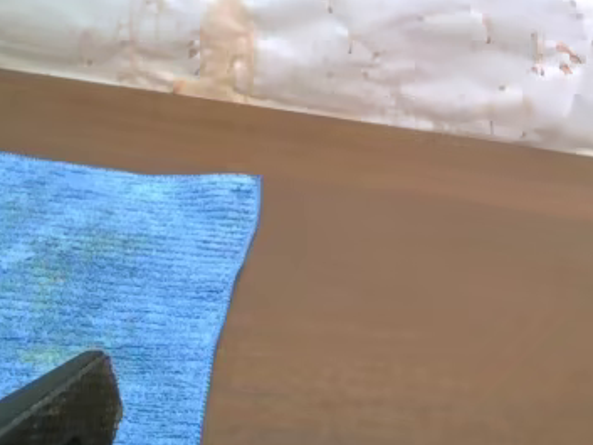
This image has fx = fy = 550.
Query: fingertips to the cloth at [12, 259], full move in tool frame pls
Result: left: 0.228m / down: 0.124m / forward: 0.202m
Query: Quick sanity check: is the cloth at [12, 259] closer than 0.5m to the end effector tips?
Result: yes
